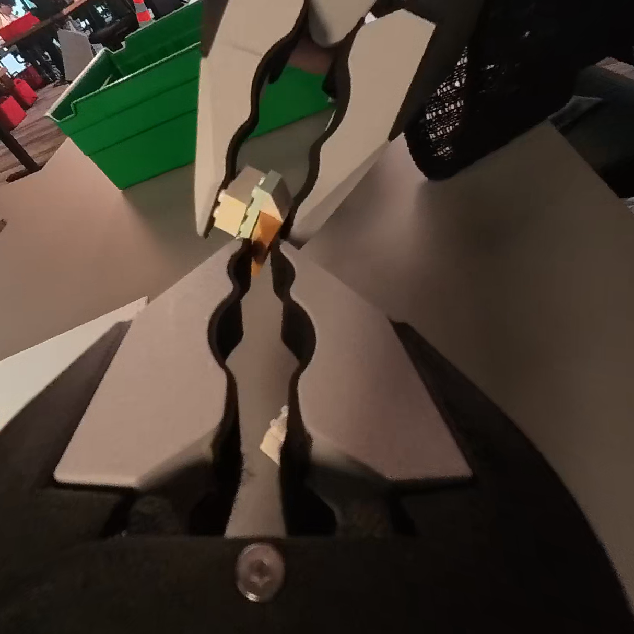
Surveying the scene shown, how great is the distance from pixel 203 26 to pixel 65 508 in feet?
0.491

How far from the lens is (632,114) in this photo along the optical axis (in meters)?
0.626

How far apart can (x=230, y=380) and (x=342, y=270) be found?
0.185 m

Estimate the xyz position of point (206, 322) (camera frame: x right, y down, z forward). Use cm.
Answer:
(-2.6, 0.1, 9.3)

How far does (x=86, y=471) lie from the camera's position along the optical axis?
6.3 centimetres

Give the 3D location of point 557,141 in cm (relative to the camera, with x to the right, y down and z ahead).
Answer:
(14.5, -11.1, 27.3)

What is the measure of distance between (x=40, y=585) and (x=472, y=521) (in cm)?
5.6

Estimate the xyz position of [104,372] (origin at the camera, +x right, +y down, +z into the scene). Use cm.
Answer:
(-4.2, 1.0, 7.9)

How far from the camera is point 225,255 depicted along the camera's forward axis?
117mm

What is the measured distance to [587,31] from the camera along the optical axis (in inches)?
9.09

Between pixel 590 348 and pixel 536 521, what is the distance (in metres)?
0.147

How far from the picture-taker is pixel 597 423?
0.171 metres

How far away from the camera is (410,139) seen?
272mm

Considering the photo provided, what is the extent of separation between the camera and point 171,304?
0.321 feet

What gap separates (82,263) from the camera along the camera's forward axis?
1.207ft

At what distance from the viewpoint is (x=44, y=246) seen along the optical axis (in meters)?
0.417
